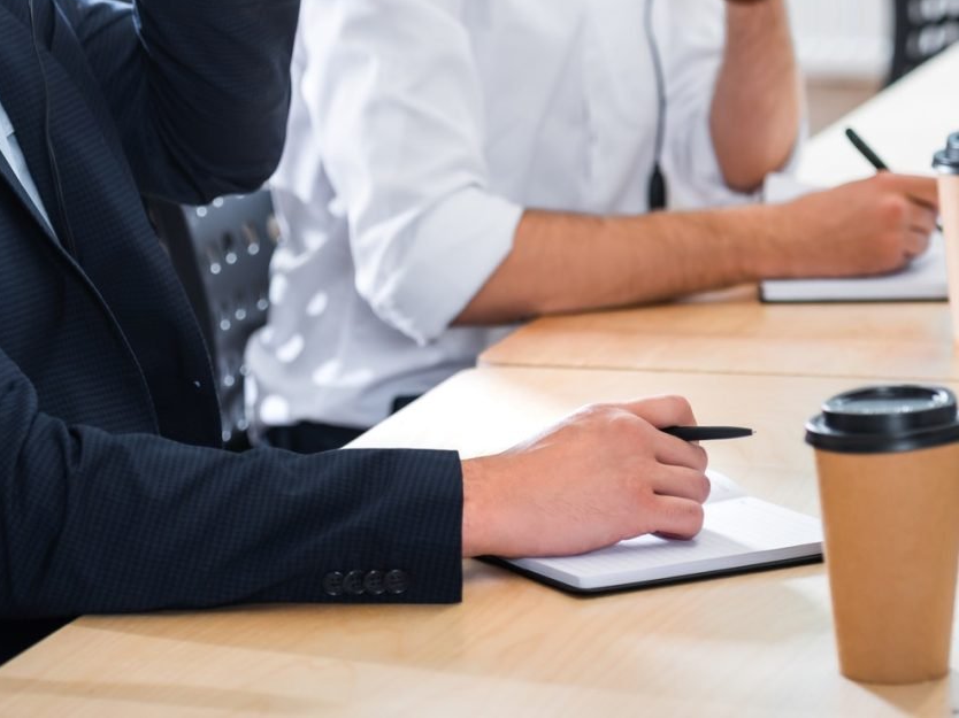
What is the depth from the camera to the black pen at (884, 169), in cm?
361.3
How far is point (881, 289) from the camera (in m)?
3.486
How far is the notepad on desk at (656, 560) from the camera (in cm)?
279.7
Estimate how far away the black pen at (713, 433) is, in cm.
289.8
